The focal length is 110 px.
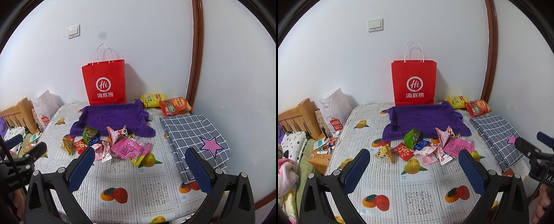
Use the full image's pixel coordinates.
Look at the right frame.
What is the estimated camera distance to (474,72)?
62.6 cm

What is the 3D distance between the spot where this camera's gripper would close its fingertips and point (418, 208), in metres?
0.226

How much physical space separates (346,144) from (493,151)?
638mm

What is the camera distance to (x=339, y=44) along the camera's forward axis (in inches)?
15.87

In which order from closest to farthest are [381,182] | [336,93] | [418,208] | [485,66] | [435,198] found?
[418,208] → [435,198] → [381,182] → [336,93] → [485,66]

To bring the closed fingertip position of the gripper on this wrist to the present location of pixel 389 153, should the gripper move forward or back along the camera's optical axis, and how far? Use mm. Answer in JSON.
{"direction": "forward", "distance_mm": 198}

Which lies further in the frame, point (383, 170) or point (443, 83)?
point (443, 83)

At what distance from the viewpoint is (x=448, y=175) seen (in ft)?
0.972

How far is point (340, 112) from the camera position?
1.750 ft

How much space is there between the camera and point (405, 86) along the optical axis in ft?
1.728

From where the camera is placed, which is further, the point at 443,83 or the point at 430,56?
the point at 443,83

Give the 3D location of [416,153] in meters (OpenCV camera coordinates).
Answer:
(0.008, 0.119, 0.356)

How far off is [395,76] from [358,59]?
28.1 cm

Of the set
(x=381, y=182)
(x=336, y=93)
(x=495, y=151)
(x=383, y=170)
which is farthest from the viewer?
(x=336, y=93)

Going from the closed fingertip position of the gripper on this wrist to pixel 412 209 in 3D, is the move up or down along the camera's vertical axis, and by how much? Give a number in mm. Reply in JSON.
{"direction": "down", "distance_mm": 211}

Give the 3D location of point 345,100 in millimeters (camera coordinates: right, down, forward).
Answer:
(-438, -118, 565)

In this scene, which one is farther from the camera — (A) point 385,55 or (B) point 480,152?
(A) point 385,55

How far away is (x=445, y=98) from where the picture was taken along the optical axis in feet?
2.387

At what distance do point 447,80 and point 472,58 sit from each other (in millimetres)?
261

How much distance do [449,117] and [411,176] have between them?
1.210 feet

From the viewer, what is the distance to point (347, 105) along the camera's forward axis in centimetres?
59.0

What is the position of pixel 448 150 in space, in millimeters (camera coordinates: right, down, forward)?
(122, 111, 350)

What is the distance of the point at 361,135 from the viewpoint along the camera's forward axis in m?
0.440

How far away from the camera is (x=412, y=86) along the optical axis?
0.528 m

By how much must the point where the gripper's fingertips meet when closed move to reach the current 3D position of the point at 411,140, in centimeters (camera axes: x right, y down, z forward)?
(-1.0, 3.8, 23.9)

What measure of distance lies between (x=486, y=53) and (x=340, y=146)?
1.080 m

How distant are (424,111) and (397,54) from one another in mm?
367
